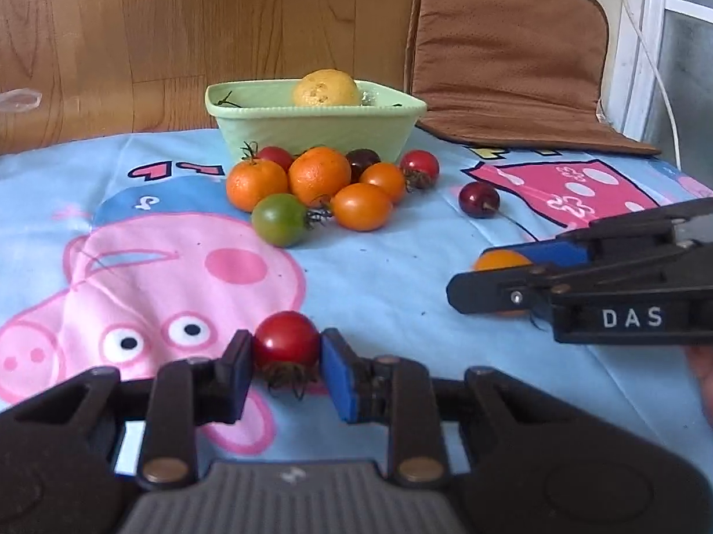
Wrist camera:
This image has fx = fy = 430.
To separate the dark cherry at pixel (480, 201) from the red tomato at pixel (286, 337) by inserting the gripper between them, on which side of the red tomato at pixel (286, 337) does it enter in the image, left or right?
Right.

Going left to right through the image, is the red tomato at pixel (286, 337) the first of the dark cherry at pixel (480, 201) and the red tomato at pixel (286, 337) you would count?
Yes.

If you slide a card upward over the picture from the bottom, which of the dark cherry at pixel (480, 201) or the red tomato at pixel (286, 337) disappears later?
The dark cherry.

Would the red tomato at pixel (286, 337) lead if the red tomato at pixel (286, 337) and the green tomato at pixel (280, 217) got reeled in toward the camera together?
Yes.

